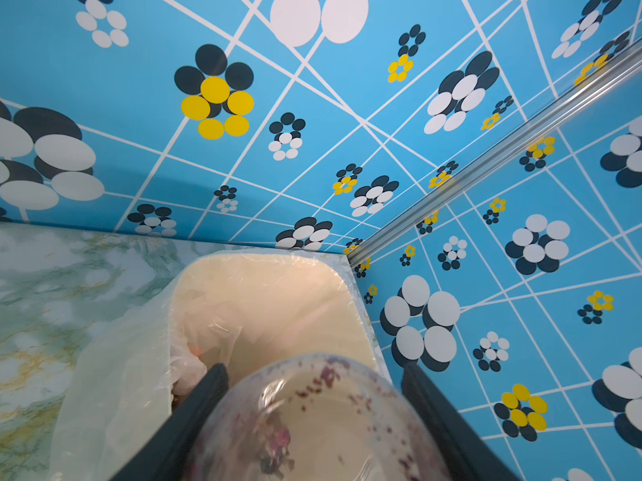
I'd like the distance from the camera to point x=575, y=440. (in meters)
Looks like 0.532 meters.

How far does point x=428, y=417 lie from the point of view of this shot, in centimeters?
Looks like 7.7 centimeters.

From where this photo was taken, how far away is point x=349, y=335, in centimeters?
Point x=349, y=335 sits about 32.0 centimeters away.

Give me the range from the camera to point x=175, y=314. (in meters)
Close to 0.184 meters.

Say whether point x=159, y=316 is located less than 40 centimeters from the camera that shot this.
Yep

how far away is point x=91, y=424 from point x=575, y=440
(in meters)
Roughly 0.746 meters in a straight line.

